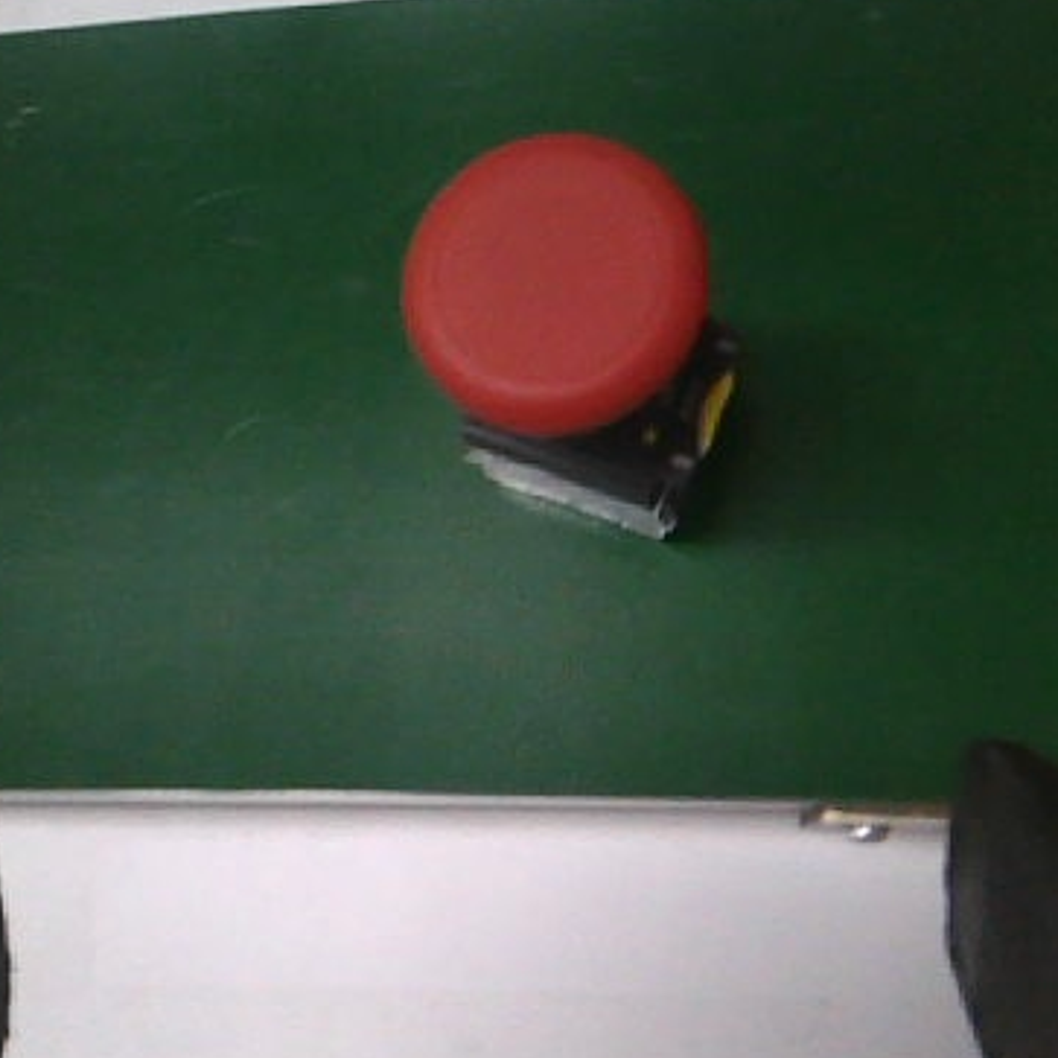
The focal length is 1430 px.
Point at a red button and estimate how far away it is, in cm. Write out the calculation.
Pixel: (558, 266)
Edge pixels: (448, 393), (667, 175)
Apparent span = sqrt((667 - 448)^2 + (393 - 175)^2) = 309 px
True span: about 3.7 cm
Distance from the camera = focal length * true span / apparent span = 1430 * 3.7 / 309 = 17.1 cm
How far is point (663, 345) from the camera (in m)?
0.170
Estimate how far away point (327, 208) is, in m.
0.266
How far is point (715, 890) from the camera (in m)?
0.290
